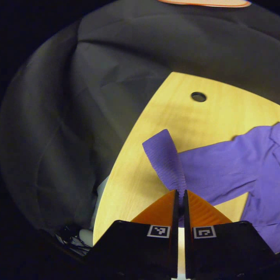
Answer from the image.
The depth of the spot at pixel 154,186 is 27.0 cm.
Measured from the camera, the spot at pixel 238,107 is 31.9 cm away.
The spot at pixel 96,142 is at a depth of 84.7 cm.
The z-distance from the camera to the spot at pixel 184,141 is 31.0 cm.
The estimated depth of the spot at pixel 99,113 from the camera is 73.6 cm.
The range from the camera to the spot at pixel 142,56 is 44.6 cm.
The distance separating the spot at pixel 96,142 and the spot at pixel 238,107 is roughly 85.1 cm.
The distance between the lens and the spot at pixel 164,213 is 8.6 cm.
